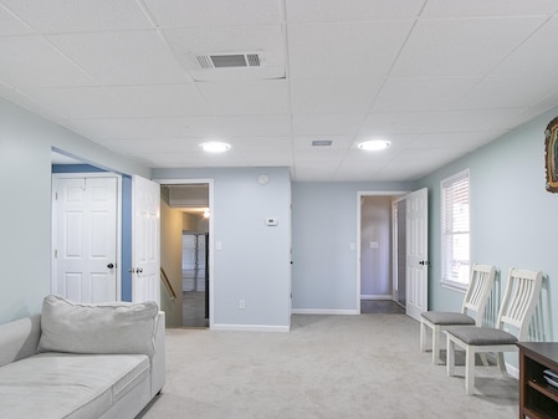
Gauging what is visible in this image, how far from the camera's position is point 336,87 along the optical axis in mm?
2441

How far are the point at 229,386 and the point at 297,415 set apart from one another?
787 millimetres

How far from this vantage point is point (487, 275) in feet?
11.9

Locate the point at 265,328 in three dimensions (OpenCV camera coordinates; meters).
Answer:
(-0.19, 1.70, 4.96)

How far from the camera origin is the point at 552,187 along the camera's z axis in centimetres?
278

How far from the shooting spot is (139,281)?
14.9 feet

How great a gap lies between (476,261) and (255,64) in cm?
342

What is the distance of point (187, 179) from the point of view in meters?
5.26

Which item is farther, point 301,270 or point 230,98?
point 301,270

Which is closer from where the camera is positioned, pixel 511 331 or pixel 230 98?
pixel 230 98

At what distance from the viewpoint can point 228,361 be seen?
12.1 ft

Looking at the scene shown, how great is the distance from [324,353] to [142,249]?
2.66 metres

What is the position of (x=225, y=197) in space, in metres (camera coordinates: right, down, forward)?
(-0.76, -0.17, 5.17)

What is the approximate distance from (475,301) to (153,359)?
3.31 metres

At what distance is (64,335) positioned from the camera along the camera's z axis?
8.48 feet

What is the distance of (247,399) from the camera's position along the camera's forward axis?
2.76 metres

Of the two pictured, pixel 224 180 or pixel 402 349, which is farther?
pixel 224 180

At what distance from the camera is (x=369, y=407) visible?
260 centimetres

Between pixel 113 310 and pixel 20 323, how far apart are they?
0.62 metres

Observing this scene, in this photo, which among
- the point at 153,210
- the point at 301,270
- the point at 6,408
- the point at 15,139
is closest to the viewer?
the point at 6,408

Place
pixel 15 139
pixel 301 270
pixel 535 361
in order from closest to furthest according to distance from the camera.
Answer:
pixel 535 361 → pixel 15 139 → pixel 301 270

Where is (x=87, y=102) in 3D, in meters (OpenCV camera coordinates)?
(-1.42, -0.79, 2.76)

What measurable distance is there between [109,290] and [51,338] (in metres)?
1.97
